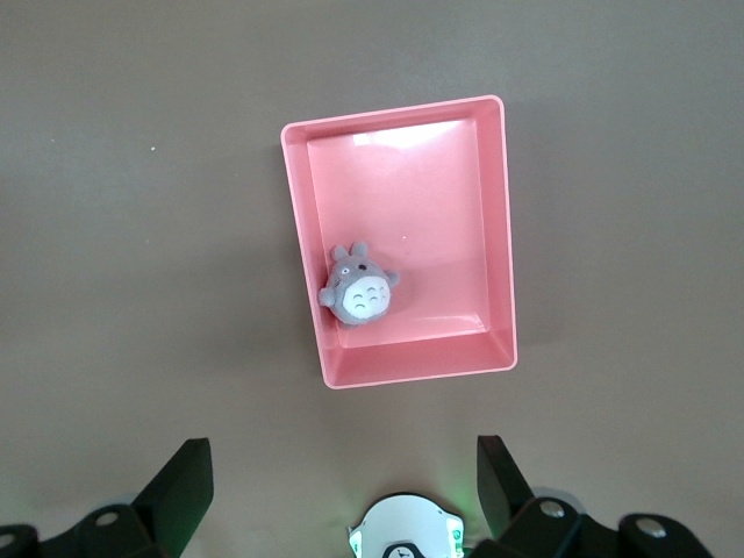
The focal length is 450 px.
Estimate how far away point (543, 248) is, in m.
0.611
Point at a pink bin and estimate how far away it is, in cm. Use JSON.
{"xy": [488, 233], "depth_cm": 58.8}
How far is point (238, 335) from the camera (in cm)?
65.7
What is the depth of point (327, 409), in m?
0.688
